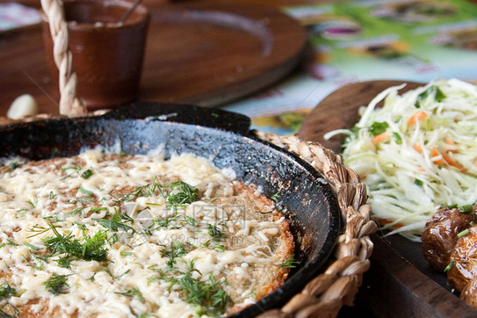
> What's the range from the camera to the skillet handle near <184, 116>, in centimeters?
51.1
> How far from the baked cheese dish near <68, 256> is the skillet handle near <184, 116>, in centimeters?
12.8
